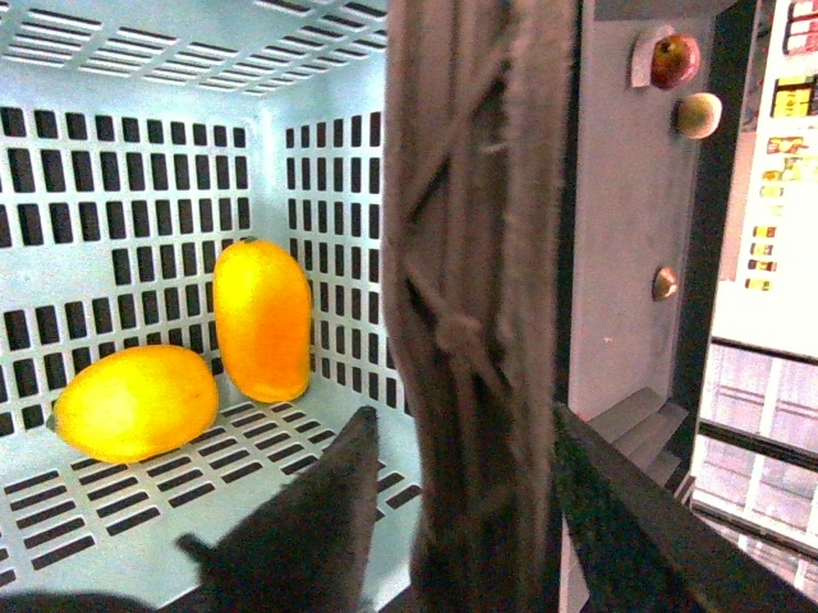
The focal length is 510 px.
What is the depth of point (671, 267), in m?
1.15
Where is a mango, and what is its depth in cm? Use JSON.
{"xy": [262, 321], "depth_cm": 31.7}
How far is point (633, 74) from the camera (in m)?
0.80
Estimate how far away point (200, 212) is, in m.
0.32
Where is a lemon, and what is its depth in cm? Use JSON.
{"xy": [134, 402], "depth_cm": 27.4}
